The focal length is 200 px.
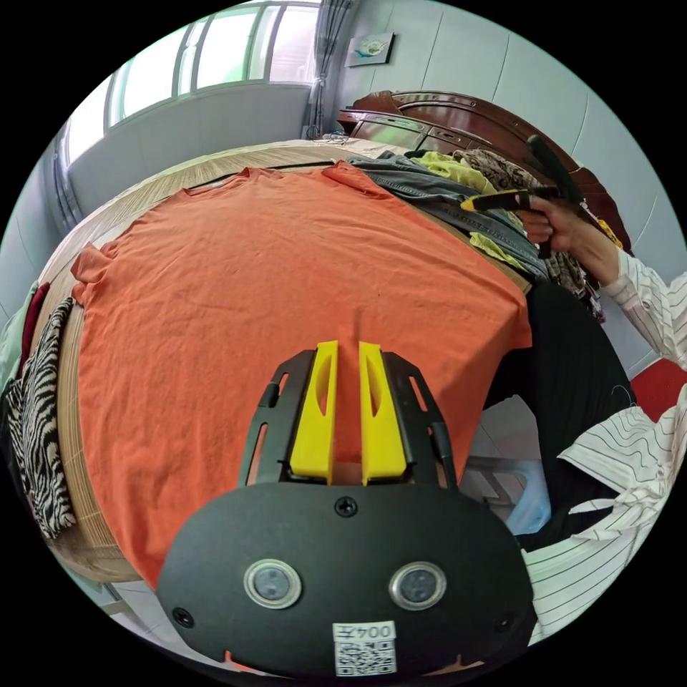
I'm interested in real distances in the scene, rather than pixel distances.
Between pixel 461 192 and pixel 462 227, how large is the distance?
104 millimetres

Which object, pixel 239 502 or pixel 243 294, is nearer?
pixel 239 502

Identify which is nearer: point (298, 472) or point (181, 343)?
point (298, 472)

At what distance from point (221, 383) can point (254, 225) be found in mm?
271

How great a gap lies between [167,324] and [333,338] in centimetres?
18.8

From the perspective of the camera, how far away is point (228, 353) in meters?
0.169

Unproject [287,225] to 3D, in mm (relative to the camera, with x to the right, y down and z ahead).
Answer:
(-97, -205, 288)

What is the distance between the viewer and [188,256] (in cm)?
22.7

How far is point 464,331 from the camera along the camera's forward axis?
0.221 meters

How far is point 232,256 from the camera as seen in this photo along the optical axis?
23.5 centimetres

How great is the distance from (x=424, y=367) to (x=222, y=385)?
0.616ft

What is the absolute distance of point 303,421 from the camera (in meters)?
0.077

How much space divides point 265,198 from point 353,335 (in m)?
0.387

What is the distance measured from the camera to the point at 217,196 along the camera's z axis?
346 millimetres

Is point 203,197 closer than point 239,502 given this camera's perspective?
No

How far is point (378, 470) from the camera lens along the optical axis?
0.202 feet

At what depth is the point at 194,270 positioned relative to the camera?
21.4cm

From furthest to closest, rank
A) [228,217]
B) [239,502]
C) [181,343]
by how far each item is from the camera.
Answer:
[228,217], [181,343], [239,502]

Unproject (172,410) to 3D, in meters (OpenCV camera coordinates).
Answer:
(-0.151, 0.052, 0.132)

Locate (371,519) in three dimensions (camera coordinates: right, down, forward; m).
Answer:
(0.007, 0.045, 0.043)

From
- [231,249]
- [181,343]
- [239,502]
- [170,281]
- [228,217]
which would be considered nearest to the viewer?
[239,502]

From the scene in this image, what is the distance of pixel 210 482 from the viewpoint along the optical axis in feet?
0.368

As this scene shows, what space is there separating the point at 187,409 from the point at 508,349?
477mm
